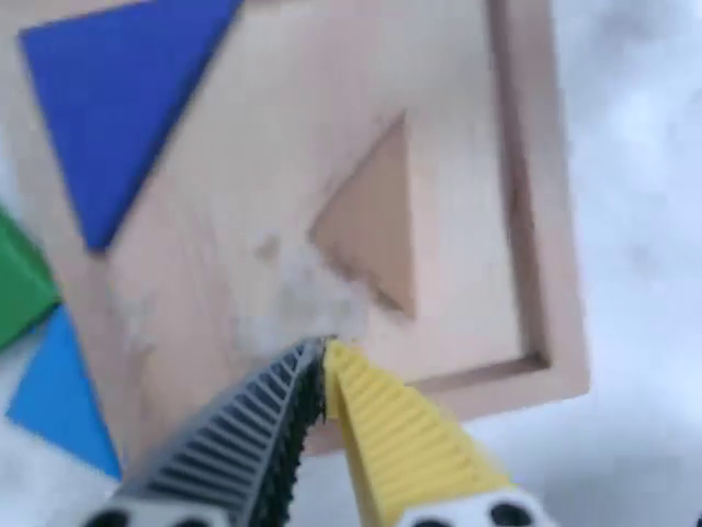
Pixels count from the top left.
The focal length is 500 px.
camera to the surface at 672,223 distance pls
Round it.
13 centimetres
camera to the surface at 373,199 distance pls
Round it.
12 centimetres
camera to the square wooden tray at 532,187 distance pls
Round it.
12 centimetres
camera to the surface at 281,294 distance pls
Round it.
13 centimetres
camera to the surface at 129,67 distance pls
Round it.
11 centimetres
